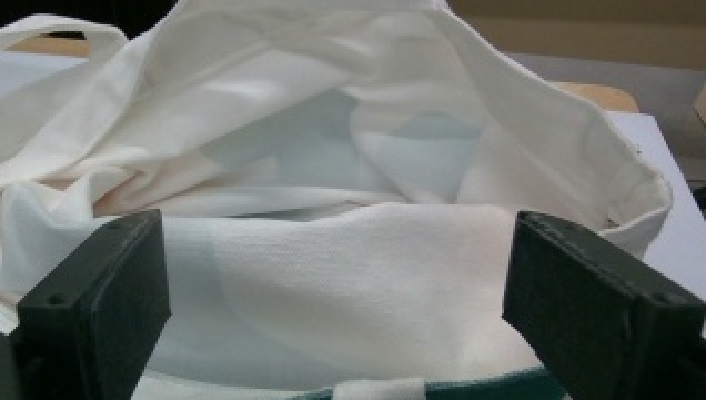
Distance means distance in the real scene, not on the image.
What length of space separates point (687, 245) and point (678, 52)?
142.5 centimetres

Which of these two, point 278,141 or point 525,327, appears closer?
point 525,327

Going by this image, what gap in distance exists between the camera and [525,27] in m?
1.46

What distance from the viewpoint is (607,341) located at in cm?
7.6

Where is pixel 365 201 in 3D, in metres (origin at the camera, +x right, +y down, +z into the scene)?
(0.006, 0.001, 0.265)

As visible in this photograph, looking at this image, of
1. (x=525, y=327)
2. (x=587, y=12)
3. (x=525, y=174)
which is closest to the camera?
(x=525, y=327)

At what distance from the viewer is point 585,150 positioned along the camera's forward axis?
18.5cm

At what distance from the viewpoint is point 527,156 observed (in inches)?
8.11

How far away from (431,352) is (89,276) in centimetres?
11.3

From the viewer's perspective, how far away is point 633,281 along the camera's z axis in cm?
7.5

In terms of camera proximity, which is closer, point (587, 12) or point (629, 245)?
point (629, 245)

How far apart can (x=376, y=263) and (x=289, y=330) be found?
36 millimetres

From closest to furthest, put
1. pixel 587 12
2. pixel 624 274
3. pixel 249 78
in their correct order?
1. pixel 624 274
2. pixel 249 78
3. pixel 587 12

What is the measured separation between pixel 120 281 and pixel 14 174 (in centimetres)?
17.9

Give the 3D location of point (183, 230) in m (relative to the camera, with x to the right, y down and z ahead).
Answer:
(-0.053, 0.009, 0.147)

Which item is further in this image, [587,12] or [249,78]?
[587,12]

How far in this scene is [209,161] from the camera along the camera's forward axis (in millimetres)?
261

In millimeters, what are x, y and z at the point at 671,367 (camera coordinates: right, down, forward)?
(45, 24, 71)

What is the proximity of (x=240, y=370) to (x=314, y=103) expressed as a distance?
150 millimetres

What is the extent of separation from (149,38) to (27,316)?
0.19 meters

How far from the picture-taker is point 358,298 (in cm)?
15.2

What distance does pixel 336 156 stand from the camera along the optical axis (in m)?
0.28

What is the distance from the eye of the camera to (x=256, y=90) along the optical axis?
25.3cm
